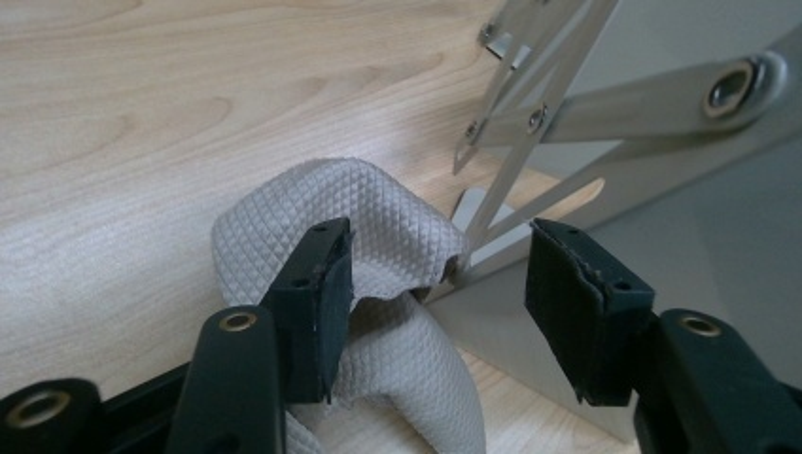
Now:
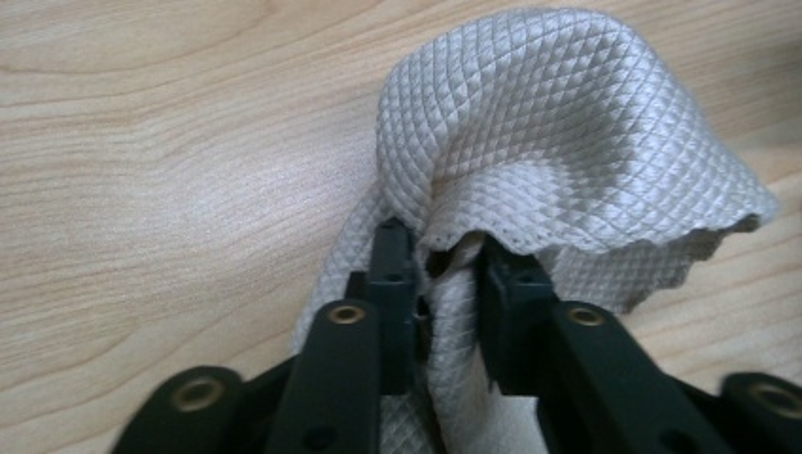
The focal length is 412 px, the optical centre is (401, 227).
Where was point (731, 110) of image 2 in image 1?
[467, 185]
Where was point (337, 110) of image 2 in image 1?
[194, 204]
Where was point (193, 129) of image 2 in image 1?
[66, 228]
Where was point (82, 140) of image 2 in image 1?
out of view
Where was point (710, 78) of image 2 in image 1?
[453, 165]
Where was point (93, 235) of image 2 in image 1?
out of view
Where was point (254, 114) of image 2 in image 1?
[122, 212]
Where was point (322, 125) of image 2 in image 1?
[182, 217]
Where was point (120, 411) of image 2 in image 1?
out of view
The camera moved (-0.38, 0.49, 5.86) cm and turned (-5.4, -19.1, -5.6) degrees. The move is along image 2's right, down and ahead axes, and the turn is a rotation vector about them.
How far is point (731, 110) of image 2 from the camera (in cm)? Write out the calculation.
Same point in image 1: (467, 185)
Lens distortion: small
Without the rotation = (467, 185) rotated by (5.4, 19.1, 5.6) degrees = (631, 152)
Shift in x = 631 - 731 = -100 px
Pixels from centre = 631 - 401 = 230 px
Depth = (focal length * move right - pixels from centre * move ahead) / shift = (412 * (-0.38) - 230 * 5.86) / (-100) = (-156.56 - 1347.8) / (-100) = -1504.36 / (-100) = 15.0 cm
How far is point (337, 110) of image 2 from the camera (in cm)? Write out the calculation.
Same point in image 1: (194, 204)
Lens distortion: small
Without the rotation = (194, 204) rotated by (5.4, 19.1, 5.6) degrees = (349, 157)
Shift in y = 157 - 110 = 47 px
Pixels from centre = 157 - 227 = -70 px
Depth = (focal length * move down - pixels from centre * move ahead) / shift = (412 * 0.49 - (-70) * 5.86) / 47 = (201.88 - (-410.2)) / 47 = 612.08 / 47 = 13.0 cm
